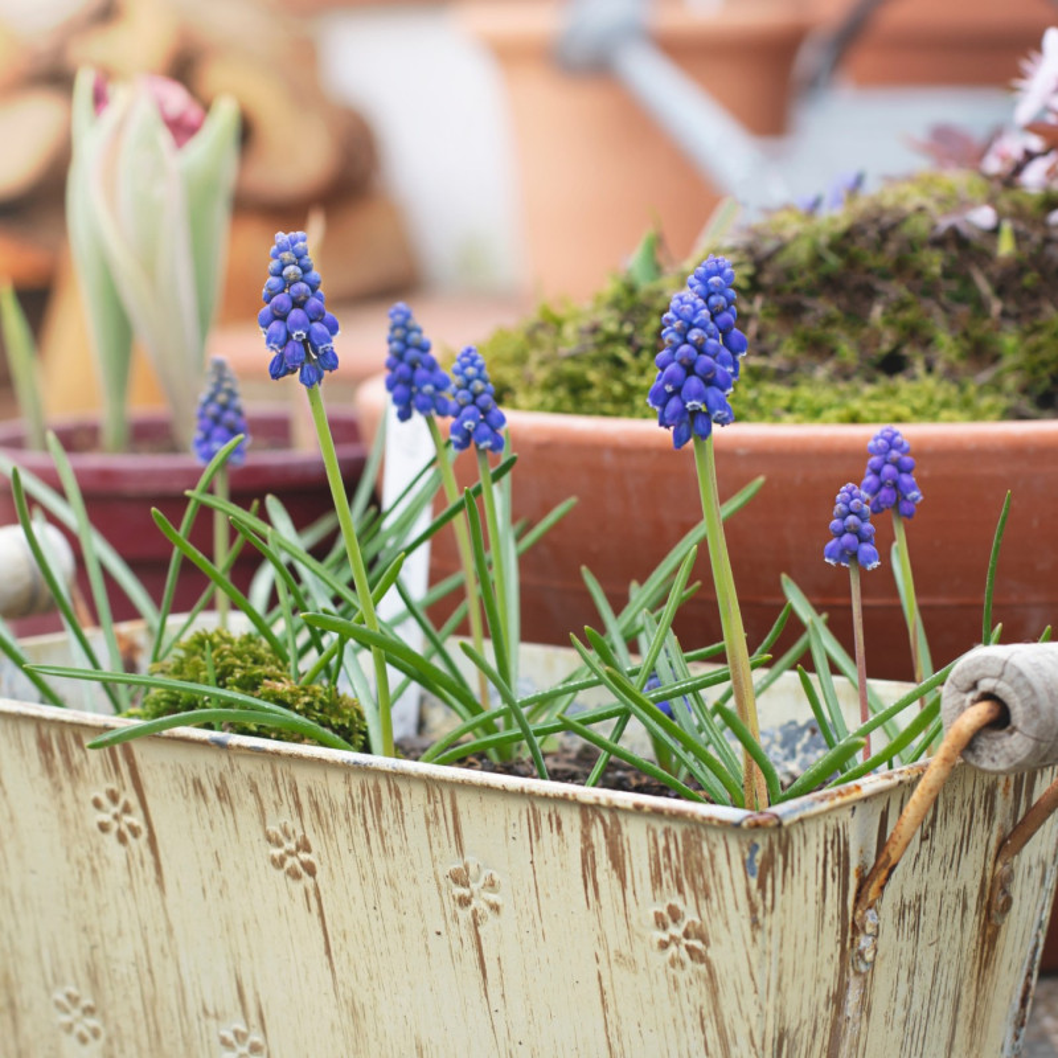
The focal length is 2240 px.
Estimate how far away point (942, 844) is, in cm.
60.3
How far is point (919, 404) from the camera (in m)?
0.842
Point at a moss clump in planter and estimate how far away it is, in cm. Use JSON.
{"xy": [249, 679], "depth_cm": 69.4}
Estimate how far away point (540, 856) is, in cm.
58.3
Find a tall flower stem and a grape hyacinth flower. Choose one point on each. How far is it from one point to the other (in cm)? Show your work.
Tall flower stem: at (729, 619), depth ≈ 57.2 cm
Grape hyacinth flower: at (694, 417), depth ≈ 55.4 cm
Gap across the image ≈ 5.2 cm
Depth gap = 57.2 - 55.4 = 1.8 cm
Straight-line distance = √(gap across the image² + depth gap²) = √(5.2² + 1.8²) = 5.5 cm
